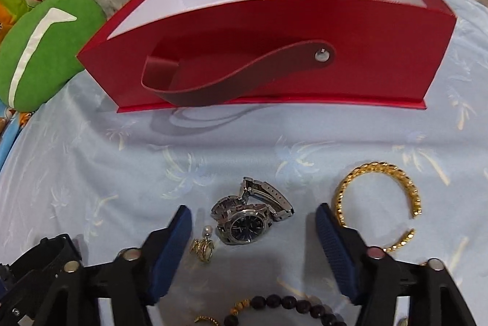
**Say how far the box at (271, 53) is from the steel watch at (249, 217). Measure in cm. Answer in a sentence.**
In the real scene, the box at (271, 53) and the steel watch at (249, 217) are separated by 9.9 cm, point to point.

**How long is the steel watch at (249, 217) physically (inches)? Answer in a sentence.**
At its longest, the steel watch at (249, 217) measures roughly 1.7 in.

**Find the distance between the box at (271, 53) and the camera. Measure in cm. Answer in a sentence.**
The box at (271, 53) lies at roughly 13.3 cm from the camera.

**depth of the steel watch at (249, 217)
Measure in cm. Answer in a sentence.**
The camera is separated from the steel watch at (249, 217) by 12.0 cm.

